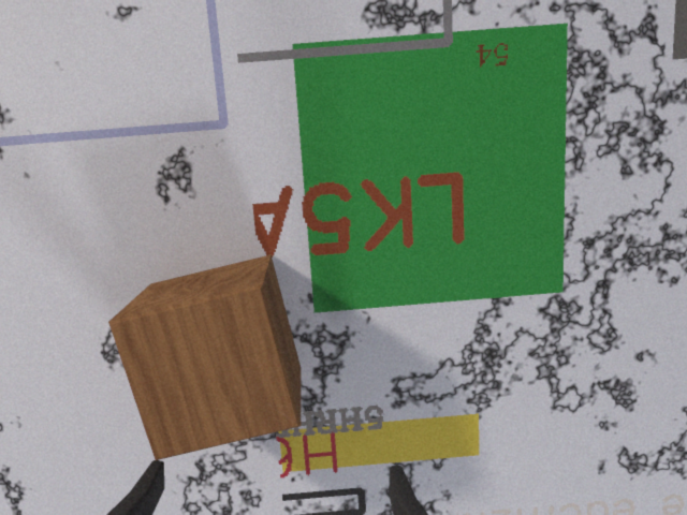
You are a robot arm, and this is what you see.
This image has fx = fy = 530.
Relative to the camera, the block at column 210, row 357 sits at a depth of 16.2 cm.
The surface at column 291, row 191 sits 20.1 cm from the camera.
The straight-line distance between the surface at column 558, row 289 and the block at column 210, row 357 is 13.9 cm.
